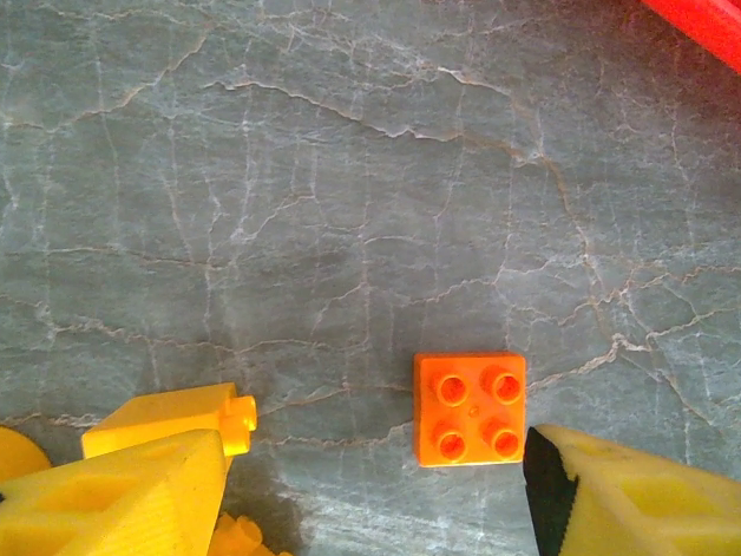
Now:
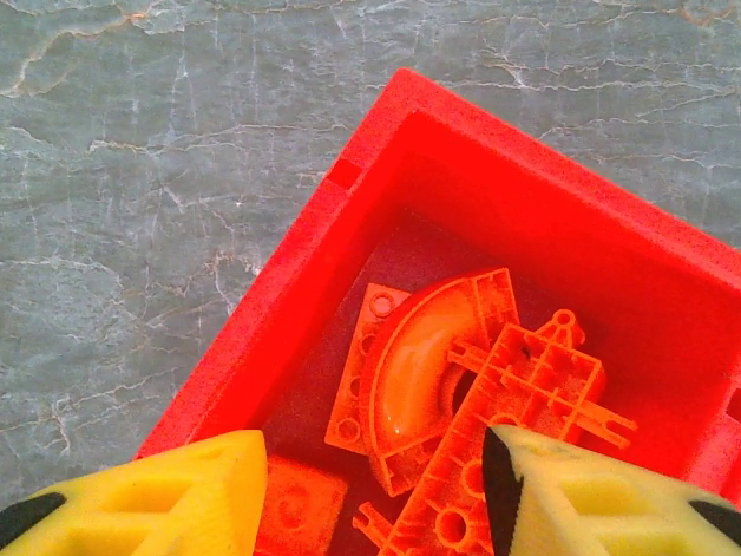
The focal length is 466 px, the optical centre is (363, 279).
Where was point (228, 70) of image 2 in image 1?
out of view
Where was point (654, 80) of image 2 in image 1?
out of view
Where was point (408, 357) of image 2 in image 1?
out of view
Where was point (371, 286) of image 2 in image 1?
out of view
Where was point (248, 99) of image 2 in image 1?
out of view
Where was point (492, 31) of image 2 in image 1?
out of view
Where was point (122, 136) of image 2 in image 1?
out of view
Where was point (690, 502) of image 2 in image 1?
on the gripper
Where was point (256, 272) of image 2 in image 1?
out of view
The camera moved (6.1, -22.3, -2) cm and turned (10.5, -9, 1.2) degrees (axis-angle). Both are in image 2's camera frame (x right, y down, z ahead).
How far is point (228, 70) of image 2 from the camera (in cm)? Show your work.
Same point in image 1: out of view, so can't triangulate
Depth ≈ 21.5 cm
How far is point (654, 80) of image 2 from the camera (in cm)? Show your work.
Same point in image 1: out of view, so can't triangulate
Depth ≈ 20.7 cm
